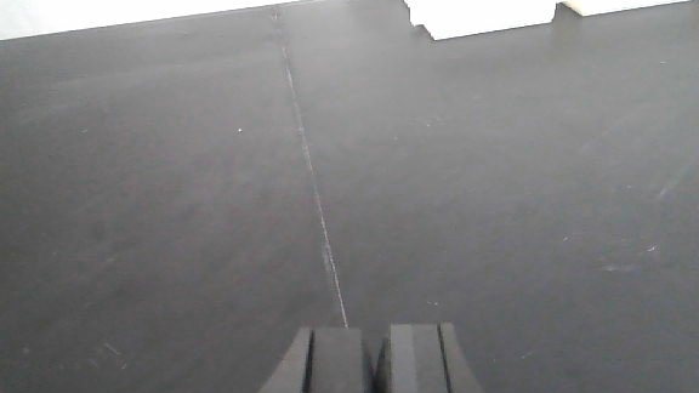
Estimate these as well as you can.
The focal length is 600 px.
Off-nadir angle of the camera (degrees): 56°
